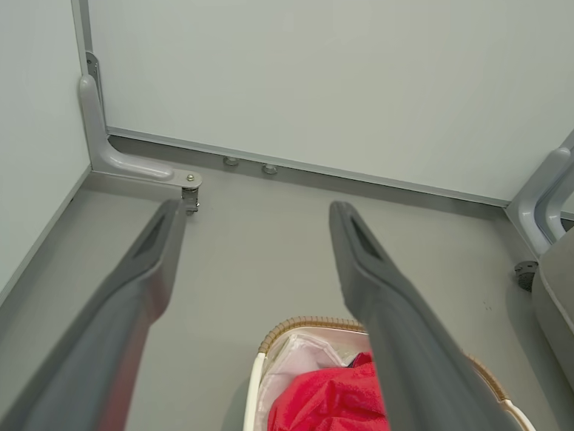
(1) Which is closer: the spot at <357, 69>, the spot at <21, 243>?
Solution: The spot at <21, 243>.
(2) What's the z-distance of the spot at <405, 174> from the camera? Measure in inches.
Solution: 33 inches.
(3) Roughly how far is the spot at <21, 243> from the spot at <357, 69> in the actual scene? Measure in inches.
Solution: 24 inches.
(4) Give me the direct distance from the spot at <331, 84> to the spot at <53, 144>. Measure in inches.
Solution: 19 inches.
